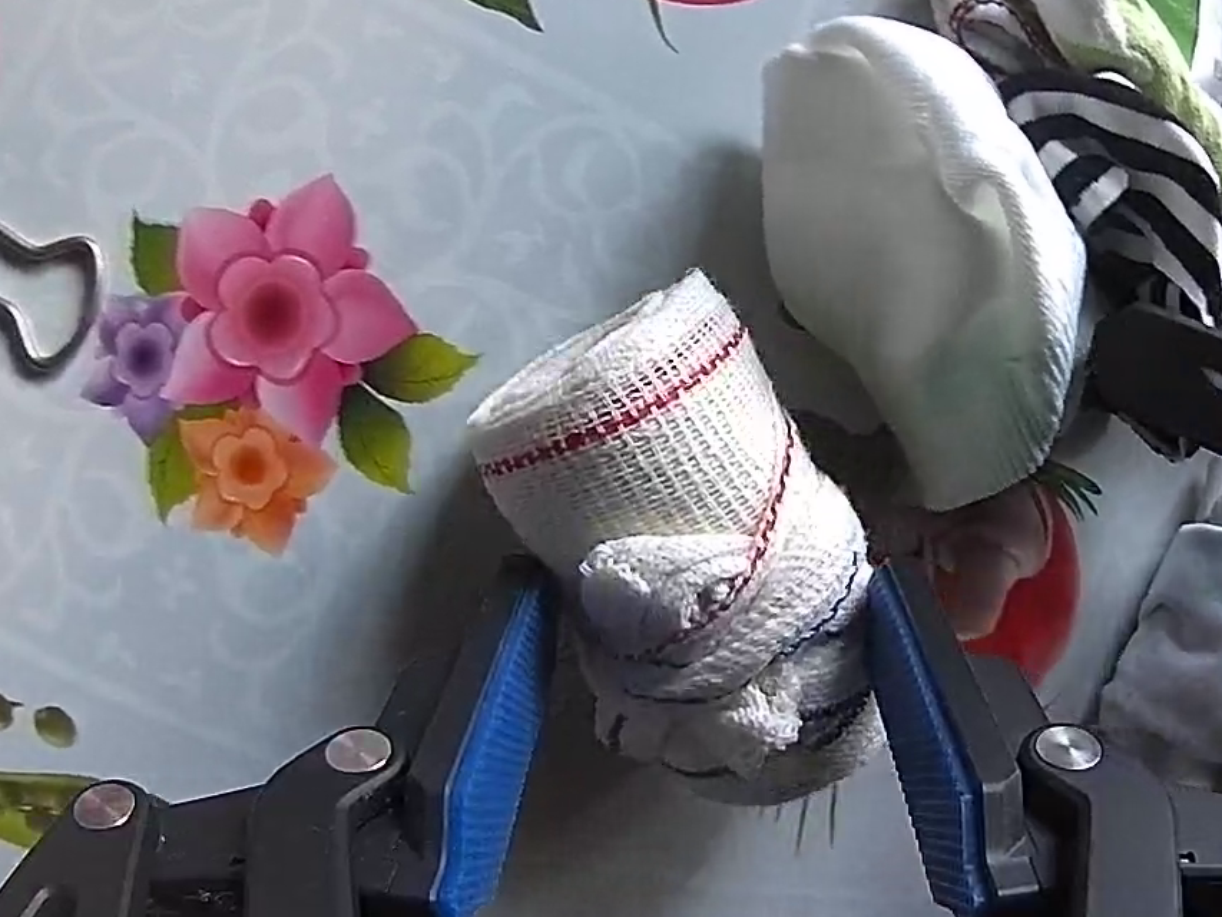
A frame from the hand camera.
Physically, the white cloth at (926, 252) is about 8 cm in length.
